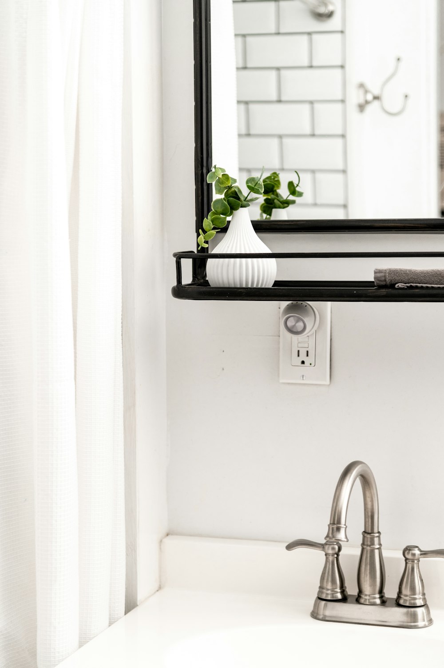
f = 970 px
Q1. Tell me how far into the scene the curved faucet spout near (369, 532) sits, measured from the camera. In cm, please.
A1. From the viewpoint of this photo, the curved faucet spout near (369, 532) is 126.3 centimeters away.

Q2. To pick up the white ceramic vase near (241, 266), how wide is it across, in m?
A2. The span of the white ceramic vase near (241, 266) from edge to edge is 0.102 meters.

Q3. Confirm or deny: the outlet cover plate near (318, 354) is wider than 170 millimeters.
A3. No

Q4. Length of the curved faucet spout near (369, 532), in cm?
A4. Measured along its longest side, the curved faucet spout near (369, 532) is about 18.6 centimeters.

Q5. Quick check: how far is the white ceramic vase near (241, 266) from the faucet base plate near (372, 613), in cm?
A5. Measured in 3D, the distance from the white ceramic vase near (241, 266) to the faucet base plate near (372, 613) is 48.0 centimeters.

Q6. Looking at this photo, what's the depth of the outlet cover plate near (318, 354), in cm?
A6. Seen from the camera, the outlet cover plate near (318, 354) lies at a depth of 134.1 centimeters.

